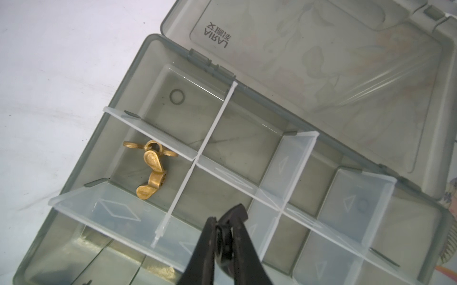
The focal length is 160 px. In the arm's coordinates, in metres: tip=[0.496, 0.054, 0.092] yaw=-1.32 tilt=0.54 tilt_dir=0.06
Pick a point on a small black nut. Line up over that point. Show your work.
Small black nut: pixel (223, 243)
Where the gripper would land: (224, 228)
Gap right in the picture ~ -0.003 m
Gap up in the picture ~ 0.001 m
Picture right, in the arm's axes = (cos(yaw), sin(yaw)) = (cos(-1.32), sin(-1.32)) = (0.248, -0.969)
Picture up, in the arm's axes = (-sin(yaw), cos(yaw)) = (0.969, 0.248)
Move = gap right * picture right + gap up * picture up = -0.003 * (0.248, -0.969) + 0.001 * (0.969, 0.248) = (0.000, 0.003) m
Goal = tip + move = (0.496, 0.054) + (0.000, 0.003) = (0.496, 0.057) m
Distance to move = sqrt(0.000**2 + 0.003**2) = 0.003 m
Lined up before the move (within 0.02 m)? 0.003 < 0.02, so yes
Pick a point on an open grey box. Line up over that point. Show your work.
Open grey box: pixel (118, 98)
Where the gripper would land: (224, 228)
Gap right in the picture ~ -0.079 m
Gap up in the picture ~ 0.079 m
Picture right, in the arm's axes = (cos(yaw), sin(yaw)) = (cos(-1.32), sin(-1.32)) = (0.248, -0.969)
Picture up, in the arm's axes = (-sin(yaw), cos(yaw)) = (0.969, 0.248)
Move = gap right * picture right + gap up * picture up = -0.079 * (0.248, -0.969) + 0.079 * (0.969, 0.248) = (0.057, 0.096) m
Goal = tip + move = (0.496, 0.054) + (0.057, 0.096) = (0.553, 0.150) m
Distance to move = sqrt(0.057**2 + 0.096**2) = 0.112 m
Lined up before the move (within 0.02 m)? 0.112 >= 0.02, so no
